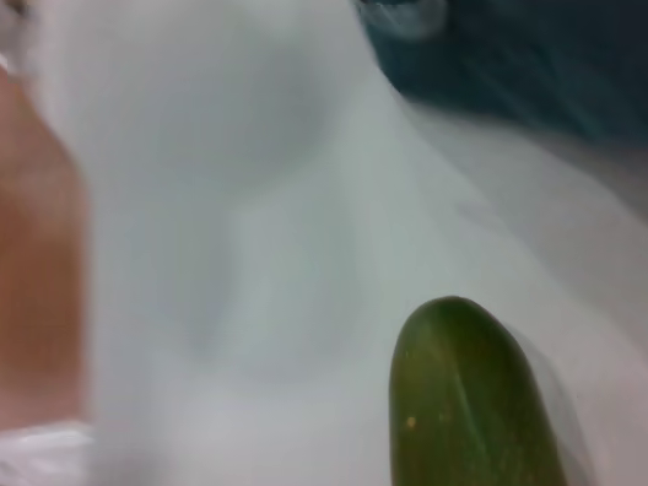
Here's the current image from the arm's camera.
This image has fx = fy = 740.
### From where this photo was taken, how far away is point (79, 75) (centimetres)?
36.0 cm

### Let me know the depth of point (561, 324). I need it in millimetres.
247 mm

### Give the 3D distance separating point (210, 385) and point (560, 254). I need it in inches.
5.3 in

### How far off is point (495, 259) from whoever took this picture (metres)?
0.261 m

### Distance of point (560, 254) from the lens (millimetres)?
255 mm

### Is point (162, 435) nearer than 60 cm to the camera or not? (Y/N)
Y

